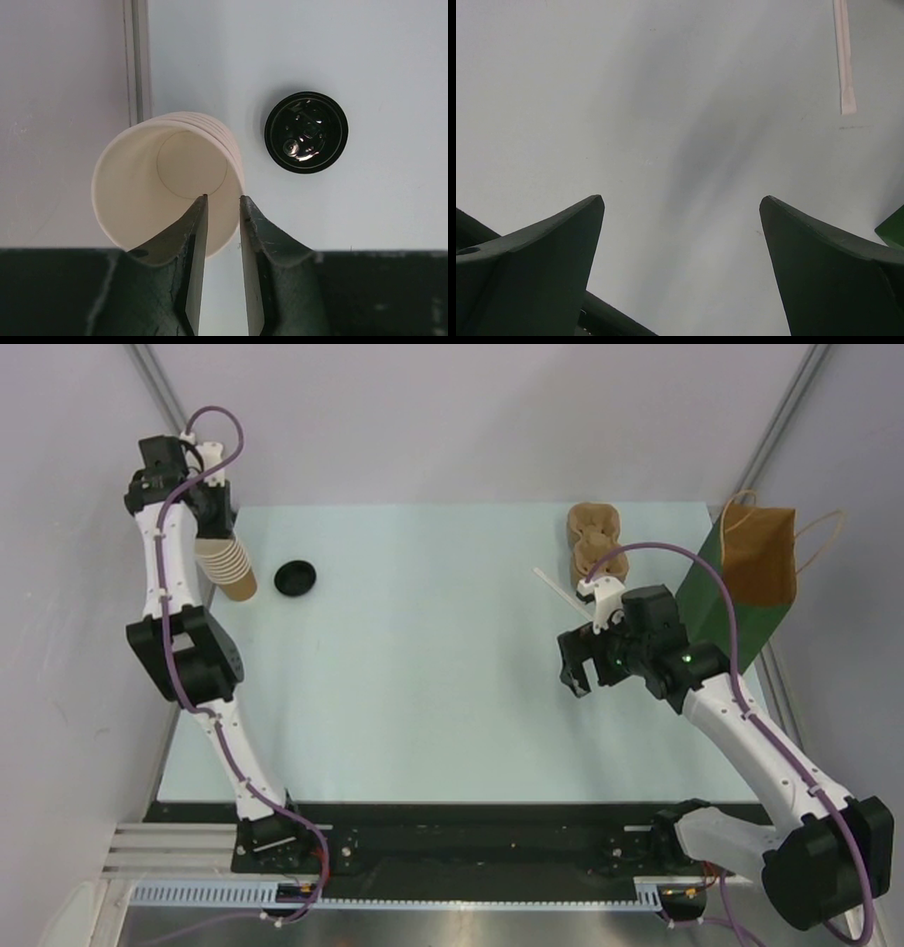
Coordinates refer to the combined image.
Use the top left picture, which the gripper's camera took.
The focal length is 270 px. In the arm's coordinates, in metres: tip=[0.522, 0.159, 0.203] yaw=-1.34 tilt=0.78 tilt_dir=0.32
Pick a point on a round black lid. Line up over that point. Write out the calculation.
Round black lid: at (306, 132)
Spot straight below the gripper: (238, 168)
Offset right in the picture ≈ 0.079 m
Offset up in the picture ≈ 0.042 m
Picture right, in the arm's axes = (cos(yaw), sin(yaw)) = (cos(-1.34), sin(-1.34)) = (0.229, -0.973)
Picture up, in the arm's axes = (-sin(yaw), cos(yaw)) = (0.973, 0.229)
Move = offset right × picture right + offset up × picture up = 0.079 × (0.229, -0.973) + 0.042 × (0.973, 0.229) = (0.059, -0.067) m
New position = tip + move = (0.522, 0.159) + (0.059, -0.067) = (0.581, 0.092) m
Distance to move = √(0.059² + (-0.067)²) = 0.089 m
Already lined up (within 0.02 m)? 0.089 ≥ 0.02, so no
